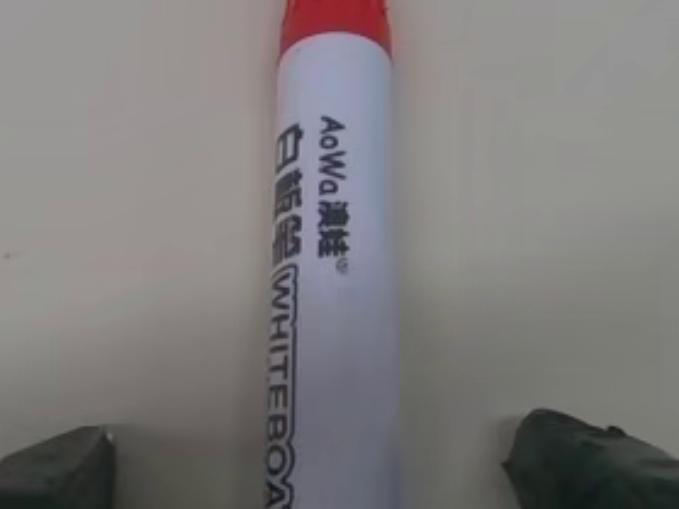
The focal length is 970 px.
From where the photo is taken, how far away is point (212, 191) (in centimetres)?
11.9

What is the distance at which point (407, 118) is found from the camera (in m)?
0.13

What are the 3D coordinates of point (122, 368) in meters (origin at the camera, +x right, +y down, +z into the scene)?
(-0.024, 0.013, 0.107)

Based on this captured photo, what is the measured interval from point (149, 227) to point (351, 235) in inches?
1.03

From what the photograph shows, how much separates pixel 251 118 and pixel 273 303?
3.0 cm

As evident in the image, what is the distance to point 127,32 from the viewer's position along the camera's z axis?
0.424ft

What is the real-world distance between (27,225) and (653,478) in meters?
0.07

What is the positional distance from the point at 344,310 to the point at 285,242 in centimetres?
1.0

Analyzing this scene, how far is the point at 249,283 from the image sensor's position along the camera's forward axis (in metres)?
0.11

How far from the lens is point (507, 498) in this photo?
0.346 ft

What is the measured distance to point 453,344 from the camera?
11.3 centimetres

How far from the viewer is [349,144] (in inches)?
4.24

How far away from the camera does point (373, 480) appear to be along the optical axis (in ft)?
0.31

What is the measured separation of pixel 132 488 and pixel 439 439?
0.03m

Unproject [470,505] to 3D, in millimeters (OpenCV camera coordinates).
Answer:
(14, 27, 104)

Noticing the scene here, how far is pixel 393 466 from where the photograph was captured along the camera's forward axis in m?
0.10

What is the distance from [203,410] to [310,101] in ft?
0.12

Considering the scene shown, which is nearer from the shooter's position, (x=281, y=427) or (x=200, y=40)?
(x=281, y=427)

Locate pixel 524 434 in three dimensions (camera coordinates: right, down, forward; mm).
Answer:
(20, 20, 105)
